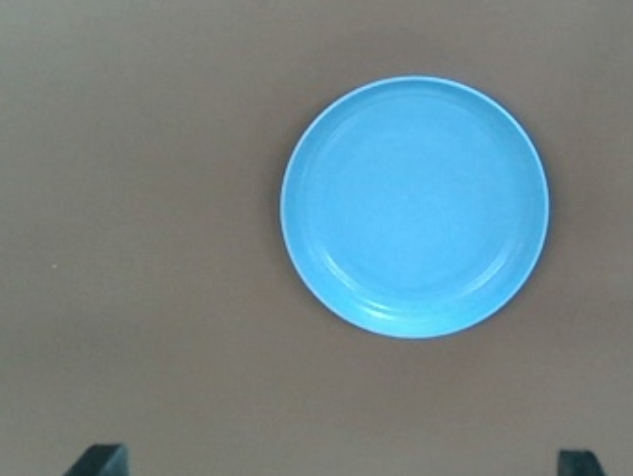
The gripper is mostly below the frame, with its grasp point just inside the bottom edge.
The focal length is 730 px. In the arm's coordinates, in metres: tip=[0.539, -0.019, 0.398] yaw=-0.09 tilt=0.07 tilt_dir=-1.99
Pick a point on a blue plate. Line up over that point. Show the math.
Blue plate: at (412, 209)
Where the gripper would land: (389, 185)
Error right in the image ≈ 0.016 m
Error up in the image ≈ -0.020 m
Image right, in the arm's axes = (cos(yaw), sin(yaw)) = (cos(-0.09), sin(-0.09)) = (0.996, -0.090)
Image up, in the arm's axes = (-sin(yaw), cos(yaw)) = (0.090, 0.996)
Move = error right * image right + error up * image up = 0.016 * (0.996, -0.090) + (-0.020) * (0.090, 0.996) = (0.014, -0.021) m
Goal = tip + move = (0.539, -0.019) + (0.014, -0.021) = (0.553, -0.040) m
Length of the move = sqrt(0.014^2 + (-0.021)^2) = 0.025 m
Lined up already (within 0.02 m)? 0.025 >= 0.02, so no
